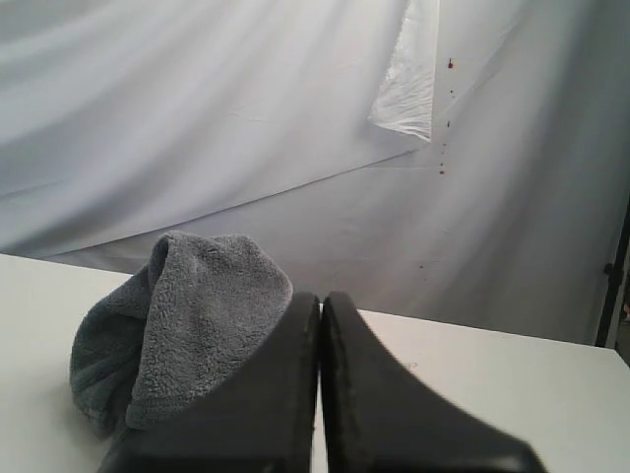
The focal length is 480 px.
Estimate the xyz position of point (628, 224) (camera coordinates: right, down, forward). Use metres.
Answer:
(0.732, 0.017, 1.141)

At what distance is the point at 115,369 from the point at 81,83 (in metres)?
0.971

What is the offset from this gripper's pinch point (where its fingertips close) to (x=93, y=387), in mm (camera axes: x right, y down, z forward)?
(-197, 117, 312)

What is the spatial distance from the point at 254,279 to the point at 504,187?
2.927ft

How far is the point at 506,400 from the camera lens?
53.0 centimetres

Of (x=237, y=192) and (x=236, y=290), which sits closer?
(x=236, y=290)

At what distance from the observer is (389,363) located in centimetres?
8.2

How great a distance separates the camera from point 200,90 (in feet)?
3.873

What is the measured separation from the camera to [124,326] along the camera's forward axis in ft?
1.490

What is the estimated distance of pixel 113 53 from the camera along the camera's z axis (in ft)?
3.866

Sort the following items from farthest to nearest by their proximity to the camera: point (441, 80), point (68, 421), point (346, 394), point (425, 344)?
point (441, 80) → point (425, 344) → point (68, 421) → point (346, 394)

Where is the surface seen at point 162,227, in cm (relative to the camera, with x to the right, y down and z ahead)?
(-39.4, 2.6, 126.7)

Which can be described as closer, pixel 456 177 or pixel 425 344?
pixel 425 344

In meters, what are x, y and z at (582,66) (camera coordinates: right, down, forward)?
(0.605, -0.340, 1.107)

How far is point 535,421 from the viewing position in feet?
1.637

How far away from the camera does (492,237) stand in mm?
1201

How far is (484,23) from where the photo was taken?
3.610 ft

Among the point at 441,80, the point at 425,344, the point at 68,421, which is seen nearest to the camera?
the point at 68,421

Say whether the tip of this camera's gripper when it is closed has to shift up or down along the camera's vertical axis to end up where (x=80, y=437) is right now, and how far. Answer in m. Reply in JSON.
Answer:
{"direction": "down", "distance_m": 0.155}

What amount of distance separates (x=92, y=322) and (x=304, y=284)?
33.07 inches

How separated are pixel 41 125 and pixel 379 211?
2.869 feet

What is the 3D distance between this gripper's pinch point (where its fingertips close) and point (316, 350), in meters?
0.026

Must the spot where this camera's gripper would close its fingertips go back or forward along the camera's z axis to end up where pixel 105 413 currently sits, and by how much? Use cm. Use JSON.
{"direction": "forward", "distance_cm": 30.1}

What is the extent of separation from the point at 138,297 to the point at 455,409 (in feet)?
1.360

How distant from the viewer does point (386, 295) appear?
1254 mm

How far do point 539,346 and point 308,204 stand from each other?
676mm
